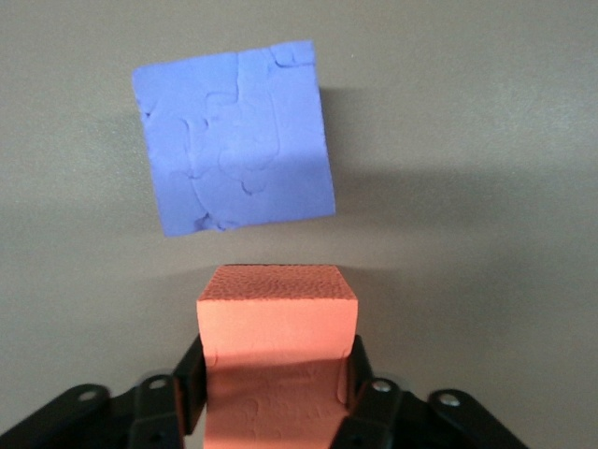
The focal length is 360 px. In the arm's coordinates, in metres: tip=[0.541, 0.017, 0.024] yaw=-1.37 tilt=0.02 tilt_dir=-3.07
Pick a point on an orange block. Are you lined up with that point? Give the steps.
Orange block: pixel (277, 323)
Spot straight below the gripper: (279, 365)
Offset right in the picture ≈ 0.002 m
Offset up in the picture ≈ 0.031 m
Picture right, in the arm's axes = (cos(yaw), sin(yaw)) = (cos(-1.37), sin(-1.37)) = (0.199, -0.980)
Picture up, in the arm's axes = (-sin(yaw), cos(yaw)) = (0.980, 0.199)
Move = offset right × picture right + offset up × picture up = 0.002 × (0.199, -0.980) + 0.031 × (0.980, 0.199) = (0.031, 0.004) m
Target = tip + move = (0.541, 0.017) + (0.031, 0.004) = (0.572, 0.021) m
Length of the move = √(0.031² + 0.004²) = 0.031 m
Lined up (within 0.02 m)? 0.031 ≥ 0.02, so no
